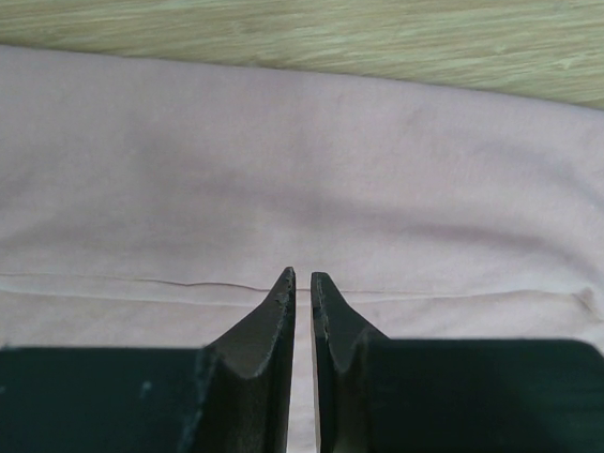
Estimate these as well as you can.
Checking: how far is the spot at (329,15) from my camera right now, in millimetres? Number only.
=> 194
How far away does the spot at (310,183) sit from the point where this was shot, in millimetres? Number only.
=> 210
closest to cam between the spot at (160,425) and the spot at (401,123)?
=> spot at (160,425)
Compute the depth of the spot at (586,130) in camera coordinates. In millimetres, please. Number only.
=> 219
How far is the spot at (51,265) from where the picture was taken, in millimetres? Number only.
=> 206
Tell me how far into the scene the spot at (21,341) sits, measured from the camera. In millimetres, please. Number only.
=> 213
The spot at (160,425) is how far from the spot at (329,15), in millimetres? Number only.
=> 200
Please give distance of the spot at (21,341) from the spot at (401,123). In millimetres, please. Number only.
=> 219
